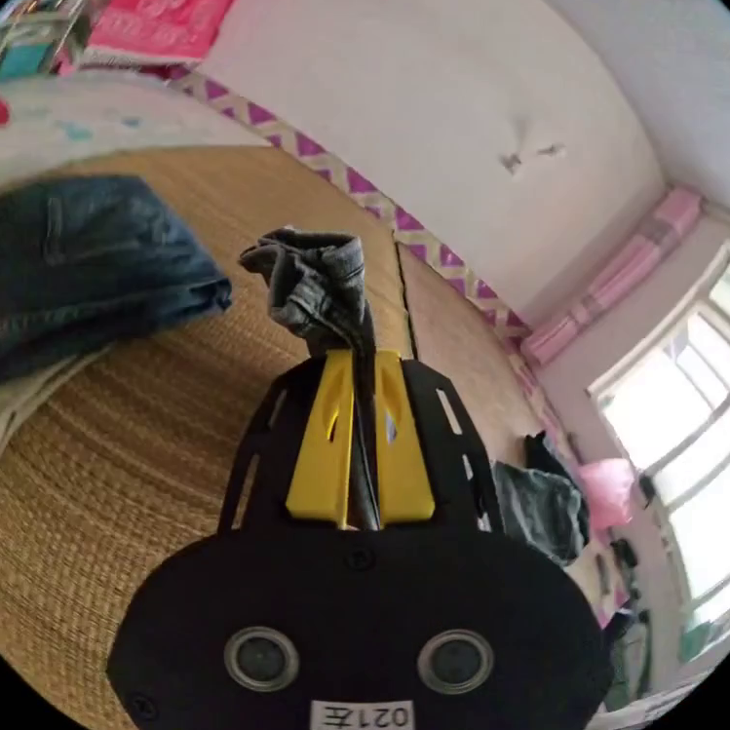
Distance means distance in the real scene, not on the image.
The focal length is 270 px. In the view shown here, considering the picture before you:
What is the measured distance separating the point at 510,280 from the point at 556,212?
72.6 cm

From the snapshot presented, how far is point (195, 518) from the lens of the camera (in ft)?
0.788

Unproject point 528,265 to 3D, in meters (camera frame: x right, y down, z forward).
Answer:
(1.439, -0.852, 2.055)

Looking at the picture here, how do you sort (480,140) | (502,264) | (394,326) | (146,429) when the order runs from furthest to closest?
(502,264) > (480,140) > (394,326) > (146,429)

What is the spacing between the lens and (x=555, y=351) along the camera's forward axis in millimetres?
2137

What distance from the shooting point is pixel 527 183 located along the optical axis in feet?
5.270

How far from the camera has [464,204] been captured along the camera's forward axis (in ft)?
5.819

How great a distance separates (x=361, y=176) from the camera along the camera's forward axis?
1.651 metres

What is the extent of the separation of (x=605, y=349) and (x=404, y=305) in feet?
6.442

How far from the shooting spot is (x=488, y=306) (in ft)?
7.616

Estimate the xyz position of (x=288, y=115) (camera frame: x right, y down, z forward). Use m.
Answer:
(-0.534, -1.683, 1.351)

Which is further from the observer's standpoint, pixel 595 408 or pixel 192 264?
pixel 595 408

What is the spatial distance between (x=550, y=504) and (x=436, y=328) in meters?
0.786

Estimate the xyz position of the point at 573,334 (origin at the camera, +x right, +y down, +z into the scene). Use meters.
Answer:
(1.861, -0.240, 2.024)

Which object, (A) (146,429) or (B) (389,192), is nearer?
(A) (146,429)

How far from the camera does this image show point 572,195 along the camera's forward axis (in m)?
1.594

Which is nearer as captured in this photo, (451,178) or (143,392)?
(143,392)

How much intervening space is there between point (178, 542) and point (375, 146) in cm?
214.7

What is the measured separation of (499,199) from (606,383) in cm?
168.7

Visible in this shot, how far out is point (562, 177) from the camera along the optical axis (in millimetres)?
1521

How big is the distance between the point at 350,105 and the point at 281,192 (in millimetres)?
1110

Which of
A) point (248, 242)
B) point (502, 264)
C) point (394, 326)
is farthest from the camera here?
point (502, 264)

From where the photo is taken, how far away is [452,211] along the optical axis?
71.64 inches
